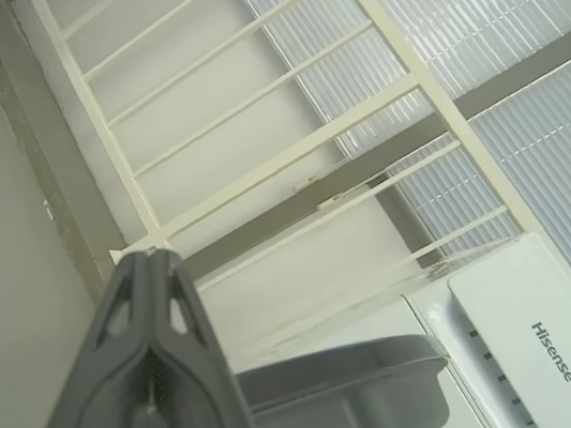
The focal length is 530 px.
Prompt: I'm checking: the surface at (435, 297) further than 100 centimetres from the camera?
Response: no

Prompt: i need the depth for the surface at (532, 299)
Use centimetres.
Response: Roughly 49.2 centimetres from the viewpoint.

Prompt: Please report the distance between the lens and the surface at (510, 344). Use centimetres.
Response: Its depth is about 49.0 centimetres.

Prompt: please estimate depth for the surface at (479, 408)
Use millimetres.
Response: It's 494 millimetres away.

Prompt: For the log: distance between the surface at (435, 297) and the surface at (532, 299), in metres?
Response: Close to 0.076 metres.

